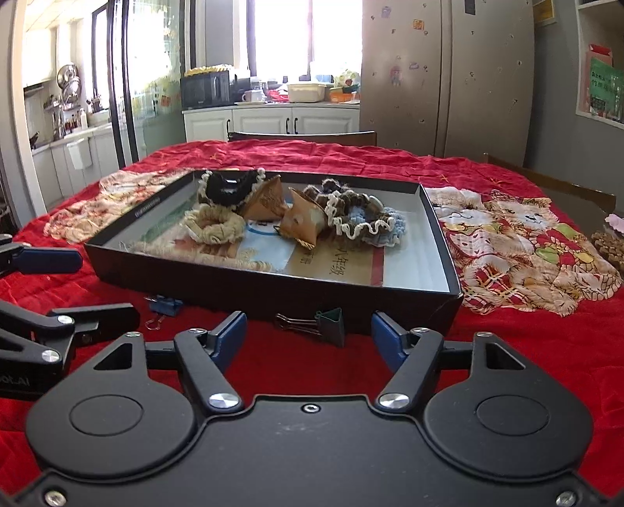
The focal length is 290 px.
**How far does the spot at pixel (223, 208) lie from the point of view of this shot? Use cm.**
30.0cm

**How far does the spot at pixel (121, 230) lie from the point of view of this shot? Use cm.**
26.9cm

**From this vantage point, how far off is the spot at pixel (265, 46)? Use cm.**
198.0cm

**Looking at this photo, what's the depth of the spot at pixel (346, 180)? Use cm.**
35.9cm

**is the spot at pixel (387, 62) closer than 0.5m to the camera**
no

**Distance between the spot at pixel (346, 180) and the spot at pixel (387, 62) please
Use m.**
1.178m

